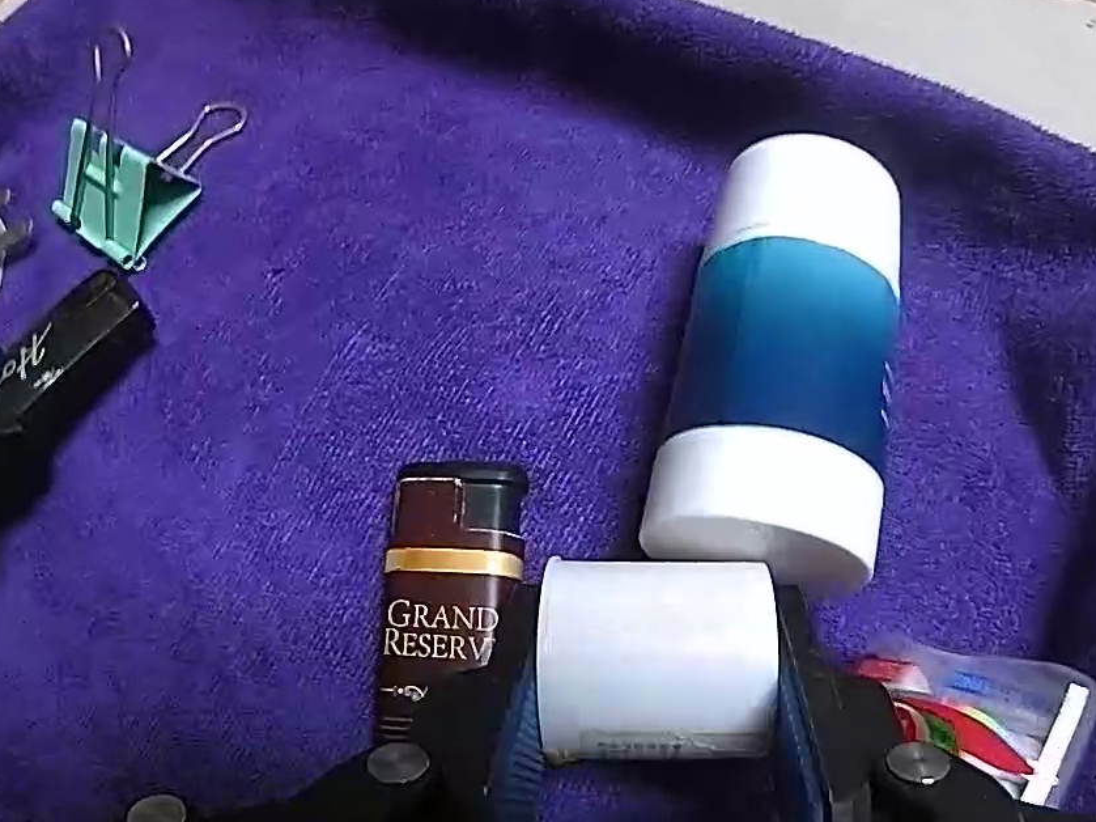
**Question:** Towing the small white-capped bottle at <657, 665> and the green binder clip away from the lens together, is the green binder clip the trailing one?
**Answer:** no

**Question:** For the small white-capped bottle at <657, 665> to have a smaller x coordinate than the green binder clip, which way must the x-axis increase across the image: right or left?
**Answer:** left

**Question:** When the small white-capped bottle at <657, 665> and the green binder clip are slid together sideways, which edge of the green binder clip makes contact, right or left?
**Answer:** right

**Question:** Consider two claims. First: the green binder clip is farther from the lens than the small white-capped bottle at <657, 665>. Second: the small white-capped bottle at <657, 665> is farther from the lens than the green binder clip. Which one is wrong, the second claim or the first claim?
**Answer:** the second claim

